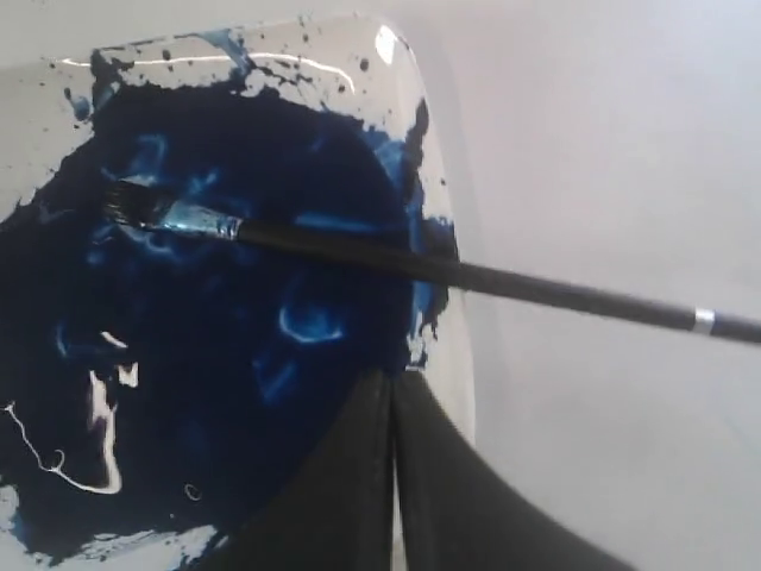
<question>Suppose the black shaft near (x=334, y=246) is pushed on its right side, camera view. Does it slide toward the brush near (x=149, y=208)?</question>
<answer>yes</answer>
<question>To push the black shaft near (x=334, y=246) toward the brush near (x=149, y=208), should I put my hand on the right or left side of the black shaft near (x=334, y=246), as seen from the camera?</question>
<answer>right</answer>
<question>If you kept only the pixel columns with index above width / 2, would the part of the plate near (x=175, y=369) still be visible?</question>
<answer>no</answer>
<question>Dragging the plate near (x=175, y=369) to the right in the image: away from the centre or toward the centre?</question>
<answer>toward the centre</answer>
